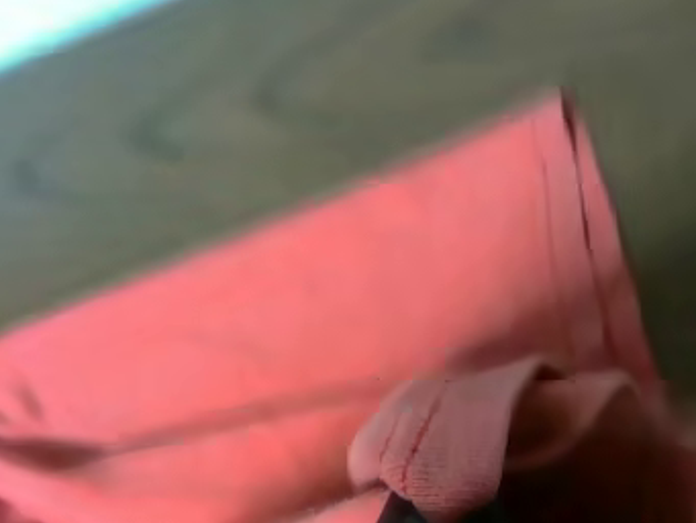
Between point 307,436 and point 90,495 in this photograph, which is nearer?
point 307,436

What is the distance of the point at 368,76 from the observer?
31.6cm

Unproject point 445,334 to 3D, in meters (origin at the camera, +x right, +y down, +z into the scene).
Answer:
(0.037, 0.027, 0.245)

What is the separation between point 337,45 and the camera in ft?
1.10

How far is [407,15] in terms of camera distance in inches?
12.50

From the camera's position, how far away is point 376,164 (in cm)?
29.4

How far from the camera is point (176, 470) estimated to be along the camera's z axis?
295 millimetres

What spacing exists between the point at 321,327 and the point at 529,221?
0.10 metres

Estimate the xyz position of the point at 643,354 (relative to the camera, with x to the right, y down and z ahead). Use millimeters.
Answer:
(95, 30, 202)

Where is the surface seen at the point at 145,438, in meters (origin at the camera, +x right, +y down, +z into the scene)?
(-0.091, 0.081, 0.314)

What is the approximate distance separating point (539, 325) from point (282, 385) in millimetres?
112

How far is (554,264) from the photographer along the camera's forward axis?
23.0cm

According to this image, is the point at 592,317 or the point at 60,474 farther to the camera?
the point at 60,474

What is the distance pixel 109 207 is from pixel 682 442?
1.060 feet

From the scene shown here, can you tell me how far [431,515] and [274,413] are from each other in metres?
0.20

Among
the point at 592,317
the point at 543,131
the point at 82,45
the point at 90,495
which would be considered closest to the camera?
the point at 592,317

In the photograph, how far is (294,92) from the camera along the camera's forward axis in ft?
1.12

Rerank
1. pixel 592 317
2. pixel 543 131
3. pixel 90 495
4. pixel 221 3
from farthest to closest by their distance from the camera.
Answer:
pixel 221 3
pixel 90 495
pixel 543 131
pixel 592 317

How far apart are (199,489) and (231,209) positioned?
132 millimetres

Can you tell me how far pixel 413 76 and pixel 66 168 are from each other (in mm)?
242

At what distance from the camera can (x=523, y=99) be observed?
0.26 m

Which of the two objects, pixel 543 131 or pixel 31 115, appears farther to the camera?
pixel 31 115

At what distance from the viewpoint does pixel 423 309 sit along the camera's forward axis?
0.25m
